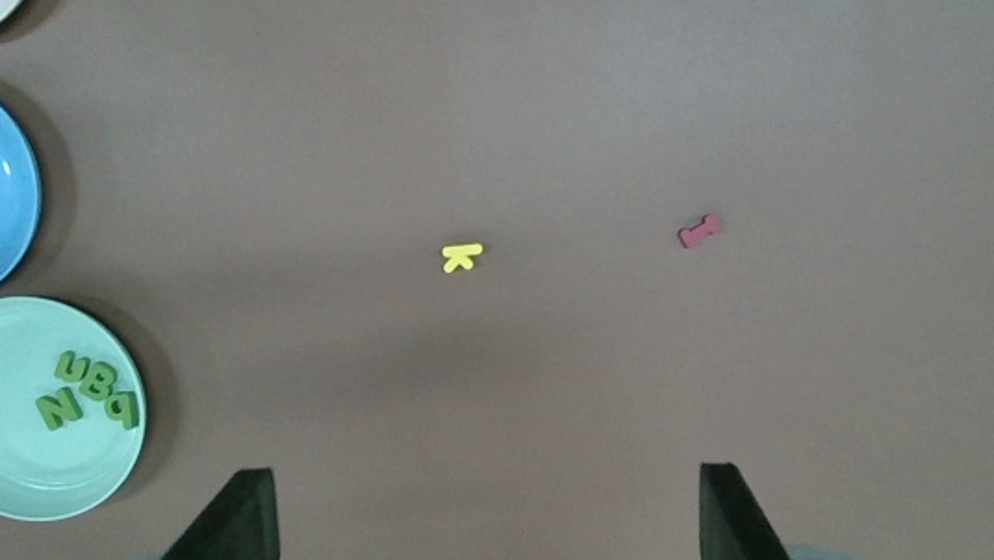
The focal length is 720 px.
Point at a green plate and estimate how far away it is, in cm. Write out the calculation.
Pixel: (21, 457)
Endpoints: (43, 299), (43, 520)
Size in pixels = 520 - 299 = 221 px
True size ~ 19.6 cm
Depth = focal length * true size / size in pixels = 720 * 19.6 / 221 = 63.9 cm
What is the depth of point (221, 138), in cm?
60.2
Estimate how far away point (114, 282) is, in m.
0.62
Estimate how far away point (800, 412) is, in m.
0.61
